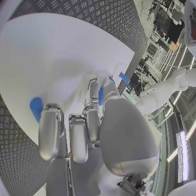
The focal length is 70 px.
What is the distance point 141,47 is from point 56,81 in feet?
1.449

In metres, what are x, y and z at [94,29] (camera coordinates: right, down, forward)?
(-0.007, -0.074, 0.078)

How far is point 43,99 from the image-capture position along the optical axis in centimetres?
7.6

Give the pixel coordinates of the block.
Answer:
(36, 109)

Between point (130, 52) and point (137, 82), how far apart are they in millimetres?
1530

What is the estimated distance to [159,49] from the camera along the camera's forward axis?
1.364 meters

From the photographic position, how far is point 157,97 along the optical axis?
0.282m

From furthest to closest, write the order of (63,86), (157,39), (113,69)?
(157,39) → (113,69) → (63,86)

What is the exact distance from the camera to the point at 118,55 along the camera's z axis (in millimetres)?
168

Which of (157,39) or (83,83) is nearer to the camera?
(83,83)

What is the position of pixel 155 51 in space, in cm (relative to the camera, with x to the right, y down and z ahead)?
(174.7, -123.7, 154.7)

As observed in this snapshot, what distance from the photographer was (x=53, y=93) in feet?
0.278

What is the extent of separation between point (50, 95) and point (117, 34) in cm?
14.9

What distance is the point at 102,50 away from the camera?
0.116 meters

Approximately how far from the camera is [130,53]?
9.29 inches

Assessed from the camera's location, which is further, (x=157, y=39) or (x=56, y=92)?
(x=157, y=39)

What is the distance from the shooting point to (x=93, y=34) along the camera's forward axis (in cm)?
8.2
